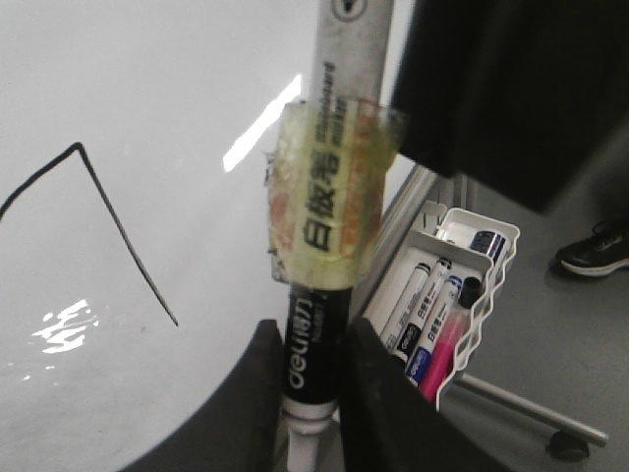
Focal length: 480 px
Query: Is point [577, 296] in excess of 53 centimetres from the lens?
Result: Yes
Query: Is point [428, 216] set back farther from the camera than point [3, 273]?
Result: Yes
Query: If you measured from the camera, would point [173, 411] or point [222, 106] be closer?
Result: Point [173, 411]
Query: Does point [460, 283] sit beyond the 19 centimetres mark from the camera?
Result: Yes
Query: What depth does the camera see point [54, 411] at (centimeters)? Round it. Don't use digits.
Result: Eighteen centimetres
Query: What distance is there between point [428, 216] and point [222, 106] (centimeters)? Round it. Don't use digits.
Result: Thirty-seven centimetres
